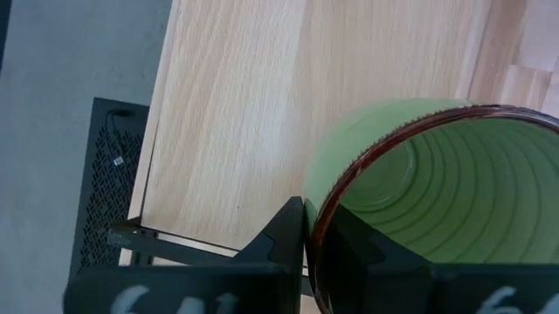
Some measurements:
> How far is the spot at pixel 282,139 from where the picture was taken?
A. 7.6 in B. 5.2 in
A
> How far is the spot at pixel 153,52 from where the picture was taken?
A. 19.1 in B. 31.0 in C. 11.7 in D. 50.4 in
D
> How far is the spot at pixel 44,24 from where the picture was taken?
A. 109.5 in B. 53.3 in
B
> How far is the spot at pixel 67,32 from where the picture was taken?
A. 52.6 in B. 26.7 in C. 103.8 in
A
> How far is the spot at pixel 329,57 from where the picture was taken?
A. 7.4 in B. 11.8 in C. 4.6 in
A
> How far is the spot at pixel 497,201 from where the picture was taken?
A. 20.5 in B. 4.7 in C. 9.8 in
B
